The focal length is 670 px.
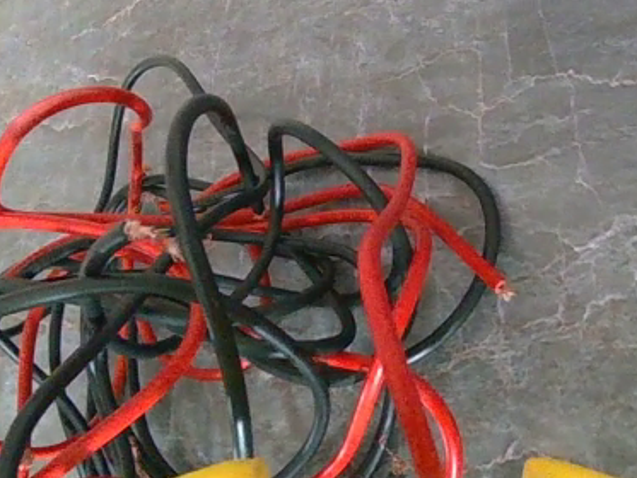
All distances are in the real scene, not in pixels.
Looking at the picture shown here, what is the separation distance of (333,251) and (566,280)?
5.7 cm

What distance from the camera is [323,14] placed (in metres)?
0.19

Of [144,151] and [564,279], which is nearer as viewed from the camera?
[564,279]

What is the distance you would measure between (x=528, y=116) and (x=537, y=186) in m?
0.02

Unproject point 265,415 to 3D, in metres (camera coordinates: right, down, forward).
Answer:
(-0.013, 0.044, 0.169)

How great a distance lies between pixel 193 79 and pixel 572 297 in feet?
0.49

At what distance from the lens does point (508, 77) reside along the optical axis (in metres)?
0.15

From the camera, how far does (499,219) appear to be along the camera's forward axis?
0.456 ft

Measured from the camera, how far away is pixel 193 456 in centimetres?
18.3

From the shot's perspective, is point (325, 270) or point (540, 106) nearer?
point (540, 106)

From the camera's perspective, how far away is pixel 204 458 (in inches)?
7.07

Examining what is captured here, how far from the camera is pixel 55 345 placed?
0.22 meters

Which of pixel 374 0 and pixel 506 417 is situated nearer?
pixel 506 417

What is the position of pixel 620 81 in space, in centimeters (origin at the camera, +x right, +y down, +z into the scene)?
(6.1, -3.2, 12.9)

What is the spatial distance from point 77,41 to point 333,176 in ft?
0.57

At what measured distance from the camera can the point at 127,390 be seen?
0.647 feet

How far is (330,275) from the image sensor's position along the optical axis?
0.529ft
